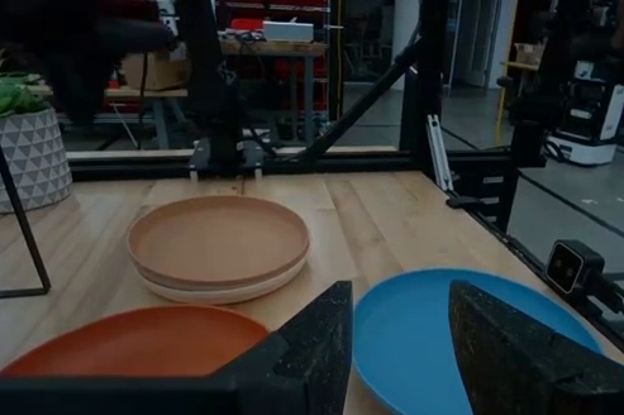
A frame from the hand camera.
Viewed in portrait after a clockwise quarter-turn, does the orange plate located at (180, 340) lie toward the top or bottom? top
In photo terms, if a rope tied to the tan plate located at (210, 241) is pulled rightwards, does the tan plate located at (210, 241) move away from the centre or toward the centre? toward the centre
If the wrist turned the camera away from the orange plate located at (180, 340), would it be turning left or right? right
